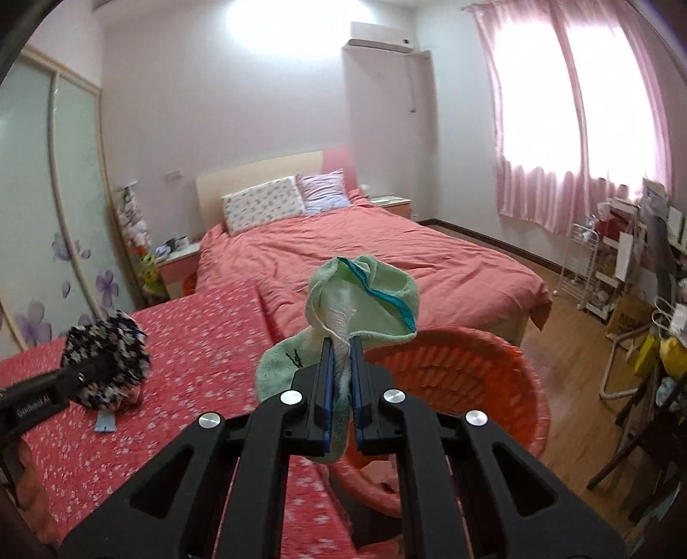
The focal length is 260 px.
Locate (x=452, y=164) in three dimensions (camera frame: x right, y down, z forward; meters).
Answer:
(1.217, -1.302, 2.595)

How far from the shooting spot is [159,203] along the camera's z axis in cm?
184.1

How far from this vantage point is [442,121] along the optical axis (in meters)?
2.461

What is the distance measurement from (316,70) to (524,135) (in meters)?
2.009

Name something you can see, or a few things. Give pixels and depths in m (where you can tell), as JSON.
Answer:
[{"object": "pale green sock", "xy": [365, 297], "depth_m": 0.129}, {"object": "wooden floor", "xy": [576, 379]}, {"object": "bed", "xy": [387, 250], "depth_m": 1.324}]

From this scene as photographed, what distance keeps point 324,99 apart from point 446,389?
260.2cm

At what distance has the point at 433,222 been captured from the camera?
3.135m

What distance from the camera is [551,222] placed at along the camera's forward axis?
164.7cm

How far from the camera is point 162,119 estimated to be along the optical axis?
156.9 centimetres

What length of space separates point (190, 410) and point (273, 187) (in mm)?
2072

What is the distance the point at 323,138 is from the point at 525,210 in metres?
1.987

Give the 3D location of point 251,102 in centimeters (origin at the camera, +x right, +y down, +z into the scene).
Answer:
(-82.3, -158.0, 186.2)

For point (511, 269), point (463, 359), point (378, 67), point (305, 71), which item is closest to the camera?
point (463, 359)

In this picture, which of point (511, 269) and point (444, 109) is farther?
point (444, 109)

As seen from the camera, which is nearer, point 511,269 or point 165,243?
point 511,269

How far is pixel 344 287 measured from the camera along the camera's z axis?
13.0 cm

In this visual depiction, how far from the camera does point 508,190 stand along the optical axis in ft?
6.593

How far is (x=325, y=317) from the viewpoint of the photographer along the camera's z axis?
118mm
